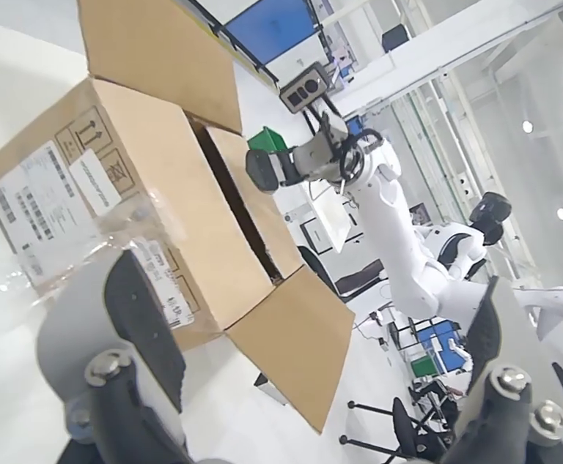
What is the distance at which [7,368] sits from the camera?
11.39 inches

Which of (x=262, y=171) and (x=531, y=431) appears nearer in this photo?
(x=531, y=431)

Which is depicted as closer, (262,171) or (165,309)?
(165,309)

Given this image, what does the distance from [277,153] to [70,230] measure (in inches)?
10.02

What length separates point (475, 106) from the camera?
18.425 feet

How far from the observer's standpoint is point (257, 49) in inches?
167.00

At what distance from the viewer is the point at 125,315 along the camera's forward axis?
0.287ft

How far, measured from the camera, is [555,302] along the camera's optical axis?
52.9 centimetres

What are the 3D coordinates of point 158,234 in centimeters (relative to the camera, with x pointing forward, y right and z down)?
(30.1, -10.2, 0.2)

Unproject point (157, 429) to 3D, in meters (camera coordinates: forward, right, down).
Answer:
(0.069, -0.025, 0.040)

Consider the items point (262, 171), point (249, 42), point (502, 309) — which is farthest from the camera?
point (249, 42)

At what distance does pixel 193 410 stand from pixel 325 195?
70.16 inches

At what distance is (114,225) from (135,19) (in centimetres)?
20.1

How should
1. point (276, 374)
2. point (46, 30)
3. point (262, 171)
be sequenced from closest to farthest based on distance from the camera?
point (276, 374), point (262, 171), point (46, 30)

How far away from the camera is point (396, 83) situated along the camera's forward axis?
16.437 feet

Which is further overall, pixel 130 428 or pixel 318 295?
pixel 318 295

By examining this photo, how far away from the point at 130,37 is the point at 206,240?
0.20m

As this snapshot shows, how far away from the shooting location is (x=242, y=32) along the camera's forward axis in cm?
385.6

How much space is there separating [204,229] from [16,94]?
29.8cm

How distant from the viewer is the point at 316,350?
1.256 ft

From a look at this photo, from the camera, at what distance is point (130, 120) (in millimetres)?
312

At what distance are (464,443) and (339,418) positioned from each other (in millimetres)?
2752

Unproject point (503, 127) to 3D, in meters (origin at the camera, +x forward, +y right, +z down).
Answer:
(5.492, 3.602, -1.719)
